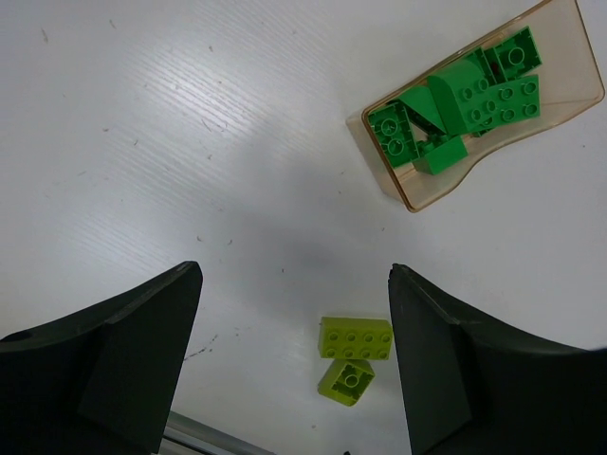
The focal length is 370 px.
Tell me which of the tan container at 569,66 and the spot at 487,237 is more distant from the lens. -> spot at 487,237
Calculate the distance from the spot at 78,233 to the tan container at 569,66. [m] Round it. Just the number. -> 0.41
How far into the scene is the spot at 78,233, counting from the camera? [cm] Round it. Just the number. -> 30
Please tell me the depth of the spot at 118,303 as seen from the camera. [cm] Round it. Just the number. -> 10
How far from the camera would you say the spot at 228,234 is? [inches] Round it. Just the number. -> 12
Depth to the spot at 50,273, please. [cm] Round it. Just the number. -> 30
